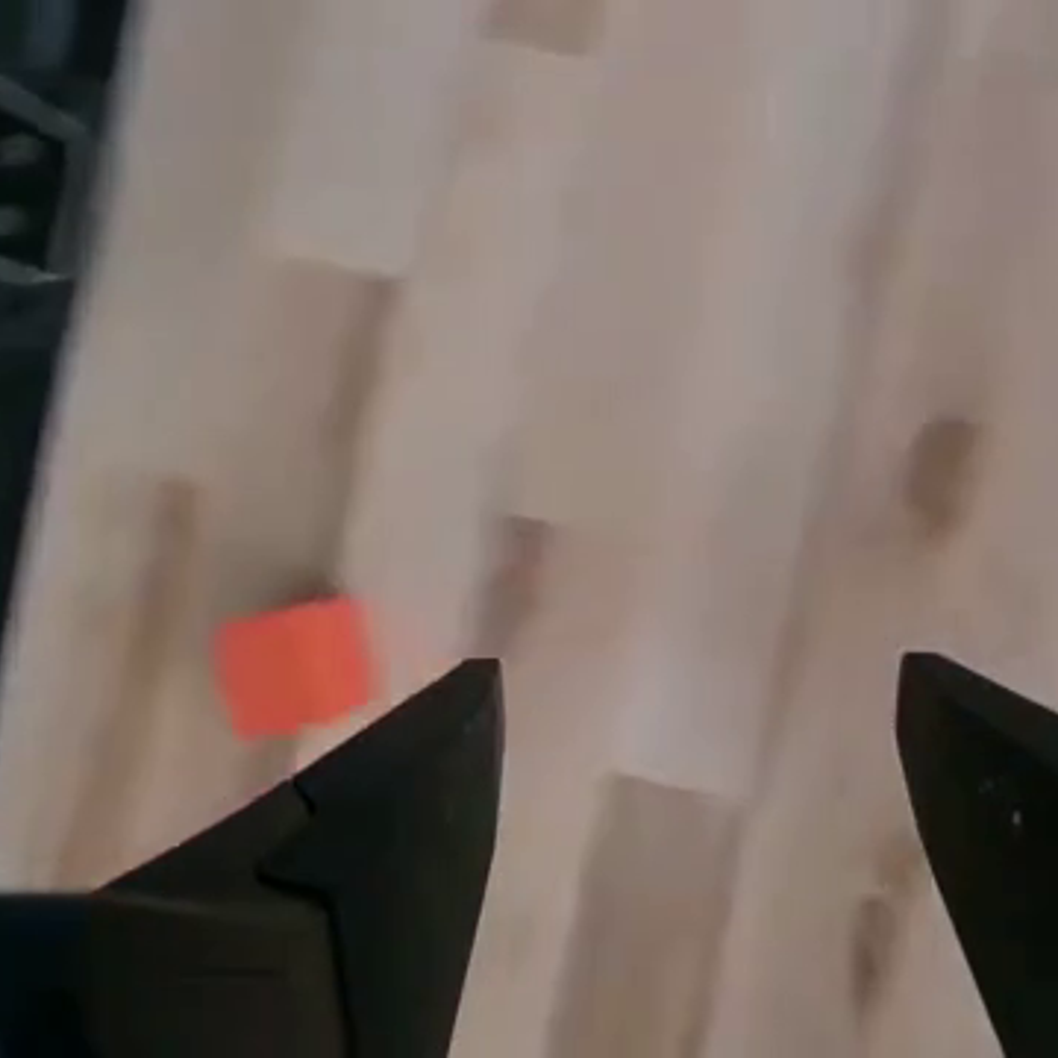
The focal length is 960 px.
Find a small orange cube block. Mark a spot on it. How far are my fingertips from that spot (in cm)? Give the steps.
Where the fingertips would meet: pixel (715, 694), depth ≈ 10.9 cm
Small orange cube block: pixel (298, 680), depth ≈ 24.0 cm
Ahead = object depth - fingertip depth = 24.0 - 10.9 = 13.1 cm
Right of the fingertips ≈ -9.2 cm
Down from the fingertips ≈ 1.9 cm
Total distance = √(ahead² + right² + down²) = √(13.1² + (-9.2)² + 1.9²) = 16.1 cm
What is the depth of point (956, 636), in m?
0.25
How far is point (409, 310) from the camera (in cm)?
26.4
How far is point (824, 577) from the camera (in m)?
0.26
